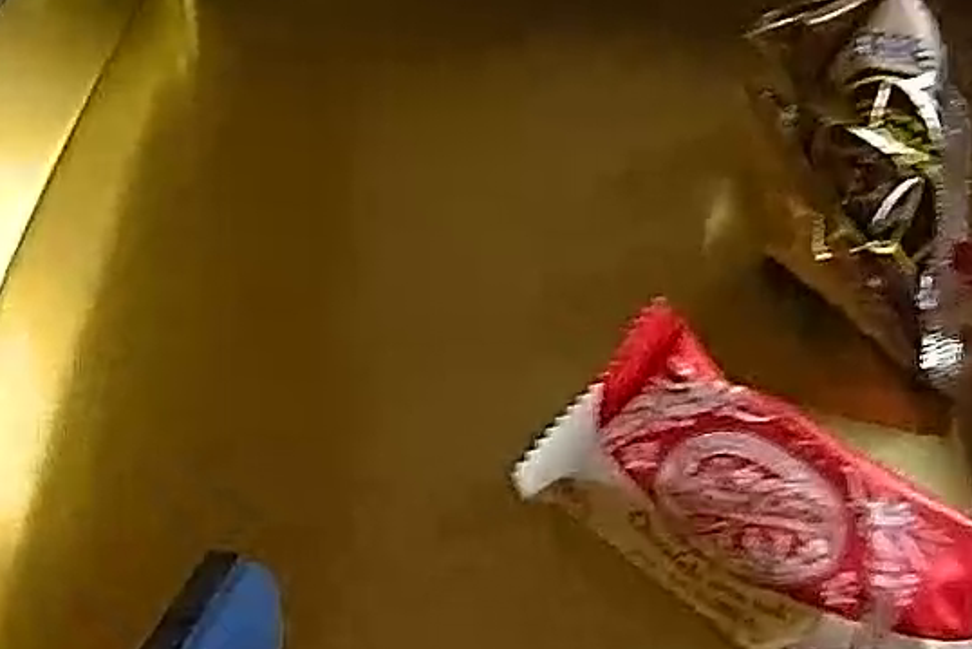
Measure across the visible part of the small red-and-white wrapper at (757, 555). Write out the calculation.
Real size ≈ 4.0 cm
Edge pixels: (712, 622), (836, 440)
Size in pixels = √((836 − 712)² + (622 − 440)²) = 220 px
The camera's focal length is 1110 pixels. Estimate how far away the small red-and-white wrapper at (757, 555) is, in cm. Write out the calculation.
Depth = focal length × real size ÷ size in pixels = 1110 × 4.0 ÷ 220 = 20.2 cm
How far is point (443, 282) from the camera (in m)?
0.248
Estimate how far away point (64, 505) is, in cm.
20.1
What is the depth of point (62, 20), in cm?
25.5
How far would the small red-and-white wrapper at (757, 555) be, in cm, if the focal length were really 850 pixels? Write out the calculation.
Depth = focal length × real size ÷ size in pixels = 850 × 4.0 ÷ 220 = 15.5 cm
